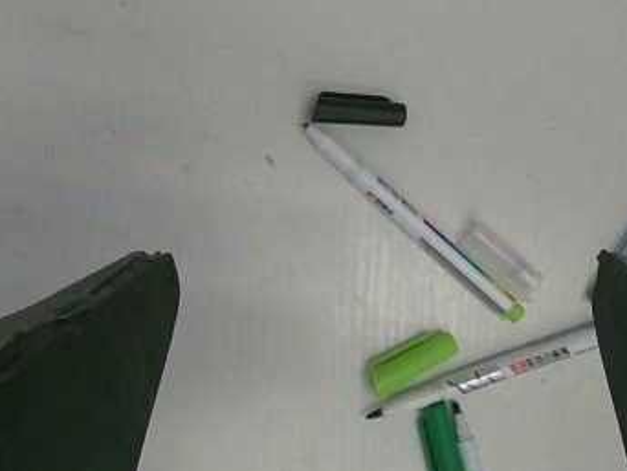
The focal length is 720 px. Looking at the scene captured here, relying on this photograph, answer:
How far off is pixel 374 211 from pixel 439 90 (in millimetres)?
64

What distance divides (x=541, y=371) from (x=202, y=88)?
0.201 metres

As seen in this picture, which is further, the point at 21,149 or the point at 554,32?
the point at 554,32

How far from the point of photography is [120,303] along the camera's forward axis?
125 millimetres

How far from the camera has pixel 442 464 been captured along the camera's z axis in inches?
12.50

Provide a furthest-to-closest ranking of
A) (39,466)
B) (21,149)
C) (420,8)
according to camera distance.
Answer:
(420,8) > (21,149) > (39,466)

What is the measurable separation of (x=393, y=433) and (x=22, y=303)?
164 mm

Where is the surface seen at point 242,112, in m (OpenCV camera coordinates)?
(-0.030, -0.053, 0.312)

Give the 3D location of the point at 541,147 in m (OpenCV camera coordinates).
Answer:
(0.109, -0.042, 0.333)

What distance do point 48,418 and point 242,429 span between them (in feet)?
0.719

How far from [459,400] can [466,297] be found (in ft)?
0.152

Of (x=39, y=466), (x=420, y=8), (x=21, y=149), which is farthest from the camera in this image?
(x=420, y=8)

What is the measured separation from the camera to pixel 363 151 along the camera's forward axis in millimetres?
320

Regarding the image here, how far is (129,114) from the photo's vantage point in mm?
305

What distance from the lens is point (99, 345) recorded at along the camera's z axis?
0.118 metres

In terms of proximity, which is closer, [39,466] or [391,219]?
[39,466]

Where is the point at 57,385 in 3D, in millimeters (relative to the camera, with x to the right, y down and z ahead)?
(-35, 20, 103)

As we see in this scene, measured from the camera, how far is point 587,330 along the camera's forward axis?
33.2 cm

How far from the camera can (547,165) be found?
1.092 feet

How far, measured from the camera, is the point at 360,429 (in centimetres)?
32.1

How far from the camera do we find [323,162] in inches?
12.47
